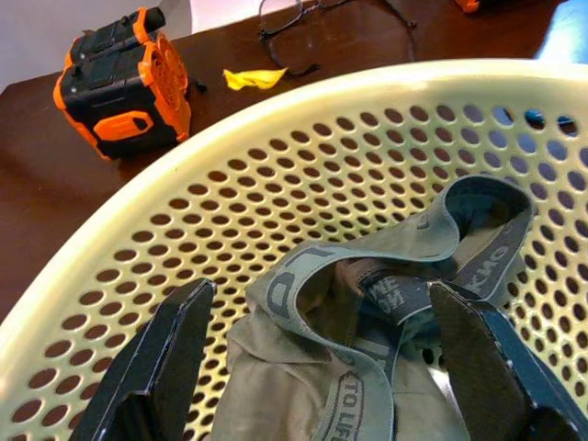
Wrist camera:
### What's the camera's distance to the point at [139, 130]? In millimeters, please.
363 millimeters

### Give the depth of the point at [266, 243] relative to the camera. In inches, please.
9.2 inches

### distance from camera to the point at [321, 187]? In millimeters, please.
223 millimeters

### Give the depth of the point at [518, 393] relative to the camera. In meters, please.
0.069 meters

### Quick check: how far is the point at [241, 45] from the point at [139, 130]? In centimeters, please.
18.4 centimeters

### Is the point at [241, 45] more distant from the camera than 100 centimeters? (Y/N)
N

